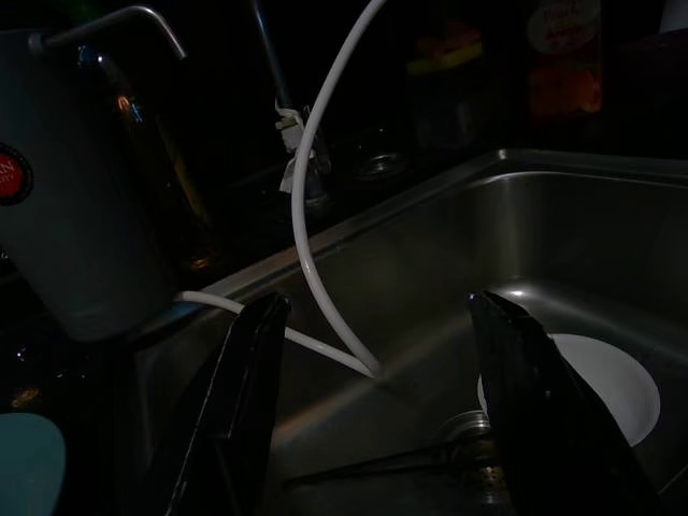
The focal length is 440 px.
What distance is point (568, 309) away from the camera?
0.530 metres

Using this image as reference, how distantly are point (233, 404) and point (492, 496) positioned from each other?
0.399m

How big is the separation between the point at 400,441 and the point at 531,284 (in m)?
0.258

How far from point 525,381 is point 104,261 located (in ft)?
1.169

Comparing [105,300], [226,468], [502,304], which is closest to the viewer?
[226,468]

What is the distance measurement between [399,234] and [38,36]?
1.173 ft

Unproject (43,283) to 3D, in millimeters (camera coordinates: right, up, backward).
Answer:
(-236, -25, -353)

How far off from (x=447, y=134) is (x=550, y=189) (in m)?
0.146

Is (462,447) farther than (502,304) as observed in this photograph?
Yes

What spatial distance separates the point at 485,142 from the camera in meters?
0.578

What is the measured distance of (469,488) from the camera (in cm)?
39.7

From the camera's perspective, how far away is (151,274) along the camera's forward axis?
1.268 feet

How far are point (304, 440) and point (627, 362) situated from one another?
0.330 metres

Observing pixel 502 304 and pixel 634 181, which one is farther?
pixel 634 181

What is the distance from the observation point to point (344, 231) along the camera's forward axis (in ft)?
1.613

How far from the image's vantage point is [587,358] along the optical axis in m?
0.446

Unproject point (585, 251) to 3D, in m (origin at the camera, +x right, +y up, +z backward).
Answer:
(0.275, 0.001, -0.500)

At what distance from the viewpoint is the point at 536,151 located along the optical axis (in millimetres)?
537

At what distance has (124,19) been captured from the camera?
0.274 metres

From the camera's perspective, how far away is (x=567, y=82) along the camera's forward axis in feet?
1.744

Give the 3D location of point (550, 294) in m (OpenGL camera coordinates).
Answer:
(0.258, -0.052, -0.548)

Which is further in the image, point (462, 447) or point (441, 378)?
point (441, 378)

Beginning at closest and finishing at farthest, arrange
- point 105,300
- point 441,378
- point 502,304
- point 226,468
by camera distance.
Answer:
point 226,468 → point 502,304 → point 105,300 → point 441,378
